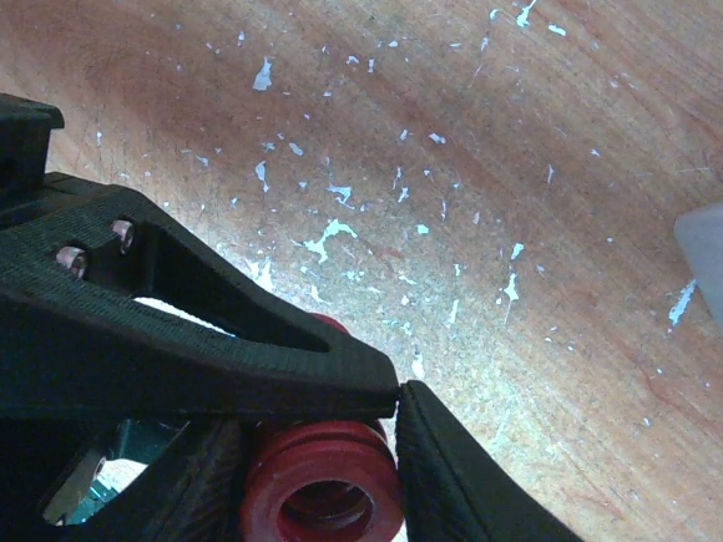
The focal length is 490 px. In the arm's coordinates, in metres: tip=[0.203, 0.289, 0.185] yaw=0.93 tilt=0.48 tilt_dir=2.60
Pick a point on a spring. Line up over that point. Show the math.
Spring: pixel (322, 492)
Going straight down, the gripper lands at: (324, 407)
Gap right in the image ≈ -0.001 m
Gap up in the image ≈ -0.016 m
Image right, in the arm's axes = (cos(yaw), sin(yaw)) = (cos(0.93), sin(0.93)) = (0.598, 0.802)
Image up, in the arm's axes = (-sin(yaw), cos(yaw)) = (-0.802, 0.598)
Move = gap right * image right + gap up * image up = -0.001 * (0.598, 0.802) + (-0.016) * (-0.802, 0.598) = (0.012, -0.010) m
Target = tip + move = (0.203, 0.289) + (0.012, -0.010) = (0.215, 0.279) m
Distance to move = sqrt(0.012^2 + (-0.010)^2) = 0.016 m
Lined up before moving (within 0.02 m)? 0.016 < 0.02, so yes
